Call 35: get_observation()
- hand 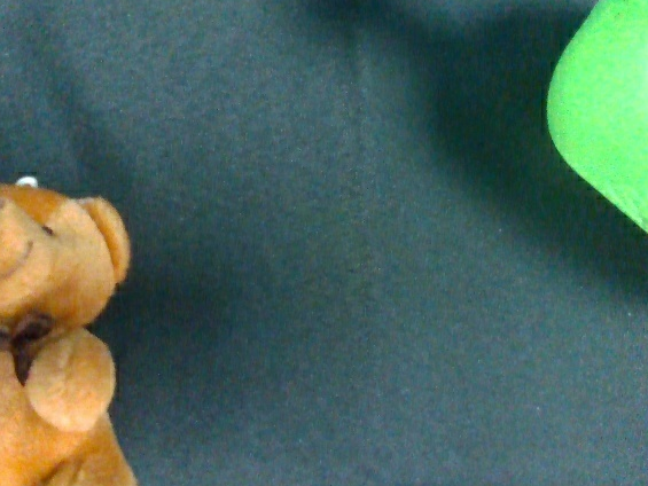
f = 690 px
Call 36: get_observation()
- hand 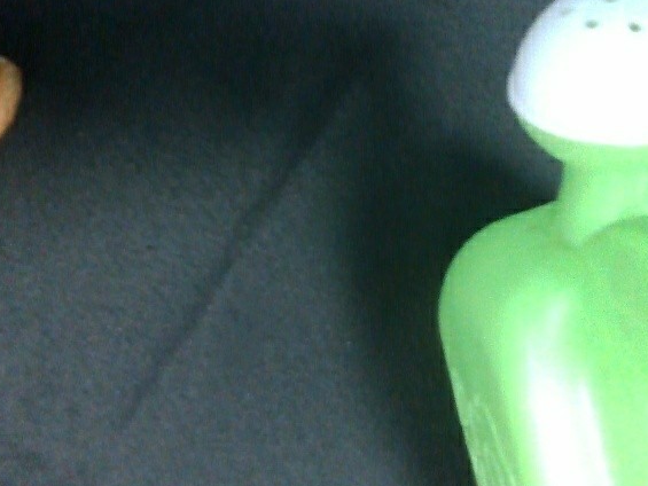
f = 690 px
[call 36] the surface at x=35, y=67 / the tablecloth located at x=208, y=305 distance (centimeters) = 9.1
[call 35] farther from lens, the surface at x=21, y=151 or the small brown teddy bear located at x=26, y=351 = surface at x=21, y=151
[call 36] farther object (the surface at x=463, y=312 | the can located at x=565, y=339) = surface at x=463, y=312
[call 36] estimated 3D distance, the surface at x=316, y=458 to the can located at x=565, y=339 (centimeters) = 10.7
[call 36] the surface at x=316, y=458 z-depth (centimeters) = 21.5
